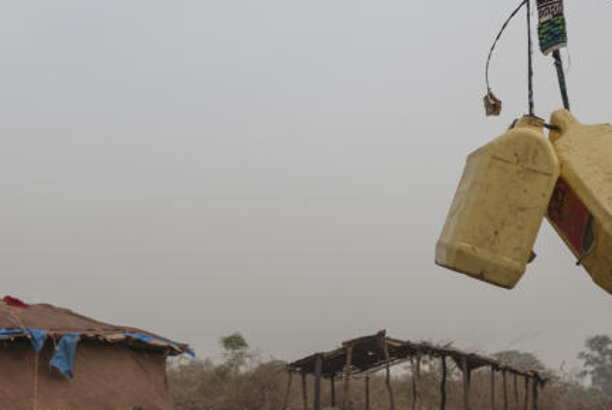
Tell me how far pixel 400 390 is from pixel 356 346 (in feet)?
36.5

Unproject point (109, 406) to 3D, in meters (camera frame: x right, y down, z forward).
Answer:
(-2.90, 2.97, 11.98)

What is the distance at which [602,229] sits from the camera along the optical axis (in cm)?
196

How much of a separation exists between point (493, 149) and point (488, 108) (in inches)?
25.7

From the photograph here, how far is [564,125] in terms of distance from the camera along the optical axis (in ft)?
6.93

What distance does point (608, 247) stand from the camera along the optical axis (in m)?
1.97

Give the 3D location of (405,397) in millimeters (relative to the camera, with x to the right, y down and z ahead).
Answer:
(2858, 5600, 24194)

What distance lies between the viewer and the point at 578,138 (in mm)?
2072

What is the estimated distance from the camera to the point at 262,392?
70.8ft

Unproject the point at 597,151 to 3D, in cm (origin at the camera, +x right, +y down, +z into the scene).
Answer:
(68, -12, 204)

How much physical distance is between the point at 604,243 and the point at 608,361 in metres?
60.6

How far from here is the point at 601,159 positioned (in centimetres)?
202

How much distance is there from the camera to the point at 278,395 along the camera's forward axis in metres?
21.6

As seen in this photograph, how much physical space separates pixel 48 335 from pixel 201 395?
11.8 m

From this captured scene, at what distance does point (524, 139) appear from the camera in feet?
6.56

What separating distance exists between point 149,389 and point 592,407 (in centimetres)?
1325

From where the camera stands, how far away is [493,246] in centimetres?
199
